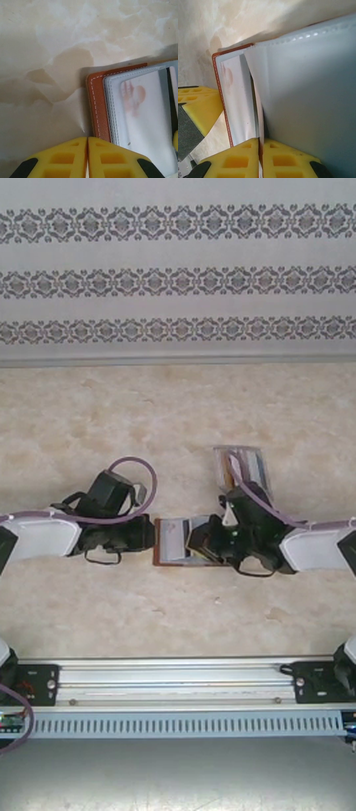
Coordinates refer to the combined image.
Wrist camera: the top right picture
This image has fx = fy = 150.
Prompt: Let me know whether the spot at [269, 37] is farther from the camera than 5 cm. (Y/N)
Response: Y

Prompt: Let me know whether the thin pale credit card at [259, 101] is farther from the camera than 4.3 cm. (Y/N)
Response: Y

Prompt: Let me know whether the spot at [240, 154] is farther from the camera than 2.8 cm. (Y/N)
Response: Y

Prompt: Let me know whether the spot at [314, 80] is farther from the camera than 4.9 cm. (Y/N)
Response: Y

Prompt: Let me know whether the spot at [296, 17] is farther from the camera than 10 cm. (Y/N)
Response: N

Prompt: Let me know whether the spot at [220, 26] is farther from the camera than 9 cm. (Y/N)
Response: Y

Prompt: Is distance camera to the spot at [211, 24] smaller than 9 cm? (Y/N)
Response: N

